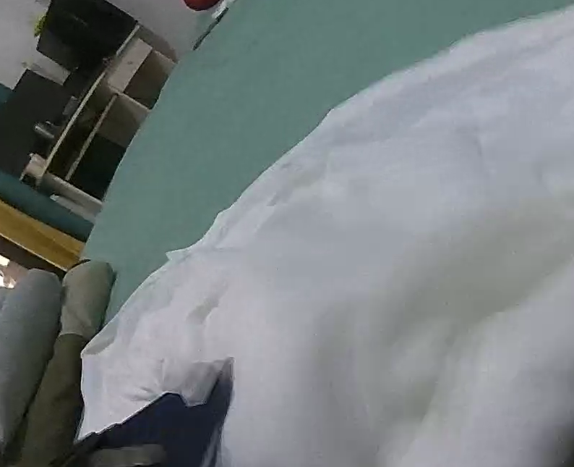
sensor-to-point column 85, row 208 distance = 1707 mm
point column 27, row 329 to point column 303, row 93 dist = 437 mm
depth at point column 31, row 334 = 488 mm
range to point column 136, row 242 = 541 mm
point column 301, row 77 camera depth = 344 mm
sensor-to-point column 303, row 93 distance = 323 mm
